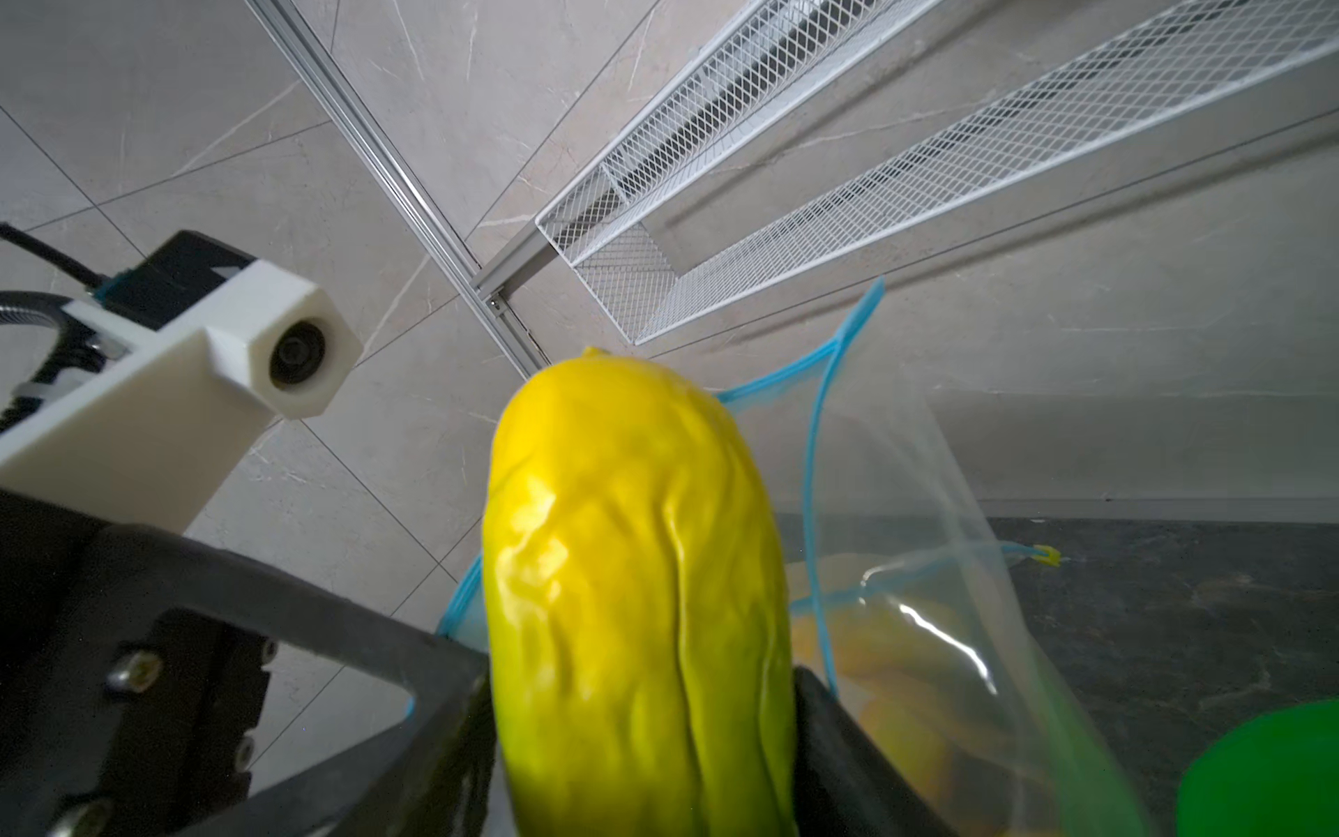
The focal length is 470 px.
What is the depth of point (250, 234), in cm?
54.3
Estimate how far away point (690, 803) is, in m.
0.066
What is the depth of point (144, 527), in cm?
9.2
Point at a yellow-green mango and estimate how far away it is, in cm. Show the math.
Pixel: (630, 543)
Edge pixels: (487, 608), (786, 584)
Apparent span = sqrt((786 - 487)^2 + (608 - 584)^2) = 300 px
Actual span ≈ 4.9 cm
Depth = focal length * actual span / apparent span = 470 * 4.9 / 300 = 7.7 cm
